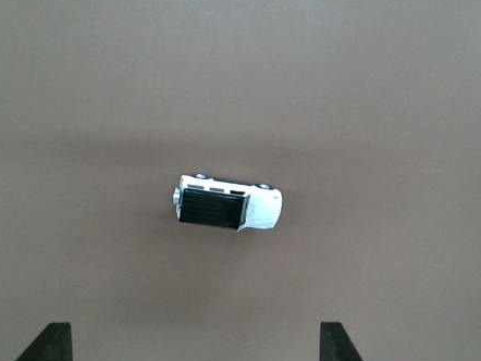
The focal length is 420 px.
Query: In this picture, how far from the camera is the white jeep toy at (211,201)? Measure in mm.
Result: Estimated at 480 mm.
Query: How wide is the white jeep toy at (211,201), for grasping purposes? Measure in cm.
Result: Just about 5.6 cm.
